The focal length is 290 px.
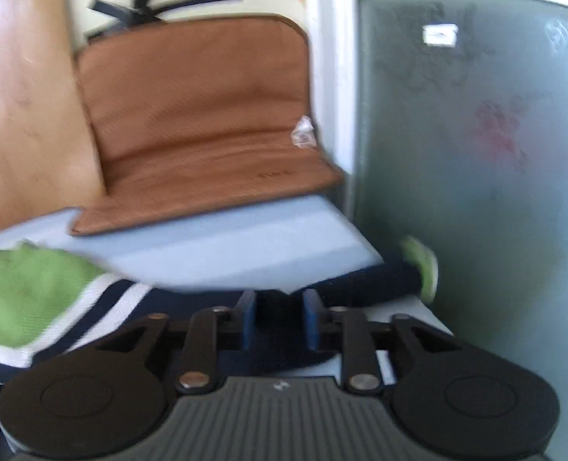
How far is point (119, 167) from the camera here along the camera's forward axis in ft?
1.20

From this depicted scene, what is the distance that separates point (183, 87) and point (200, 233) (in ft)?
0.71

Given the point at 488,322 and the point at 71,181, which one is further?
the point at 71,181

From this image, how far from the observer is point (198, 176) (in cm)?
34.9

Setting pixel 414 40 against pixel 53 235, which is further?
pixel 53 235

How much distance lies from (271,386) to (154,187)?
13.20 inches

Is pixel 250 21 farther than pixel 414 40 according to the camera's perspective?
Yes

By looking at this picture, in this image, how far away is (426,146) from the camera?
260mm

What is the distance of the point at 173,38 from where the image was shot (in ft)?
0.97

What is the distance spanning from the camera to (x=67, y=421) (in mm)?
34

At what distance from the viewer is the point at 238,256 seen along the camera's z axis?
0.807 feet

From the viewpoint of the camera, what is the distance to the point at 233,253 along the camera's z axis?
250 mm

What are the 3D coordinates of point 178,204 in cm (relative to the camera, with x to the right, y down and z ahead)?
(-11.5, -2.8, 30.0)

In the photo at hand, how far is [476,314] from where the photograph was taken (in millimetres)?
225

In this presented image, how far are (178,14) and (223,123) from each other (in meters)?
0.18

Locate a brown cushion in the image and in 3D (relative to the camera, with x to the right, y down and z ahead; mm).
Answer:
(201,124), at (-117, -151, 376)

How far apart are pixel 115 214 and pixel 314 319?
0.950ft

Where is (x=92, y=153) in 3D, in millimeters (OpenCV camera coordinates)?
(-275, -111, 337)
